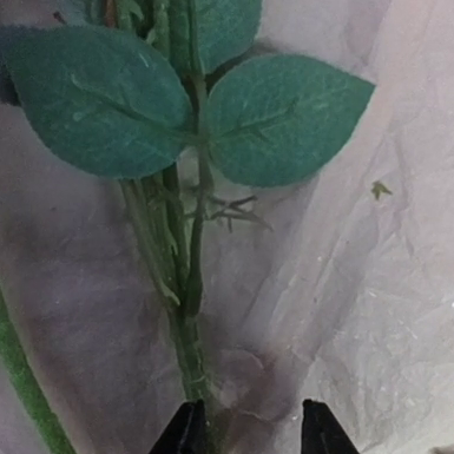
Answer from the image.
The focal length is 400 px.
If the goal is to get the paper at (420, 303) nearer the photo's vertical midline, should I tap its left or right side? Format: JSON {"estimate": "right"}
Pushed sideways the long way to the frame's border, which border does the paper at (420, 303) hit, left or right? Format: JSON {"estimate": "left"}
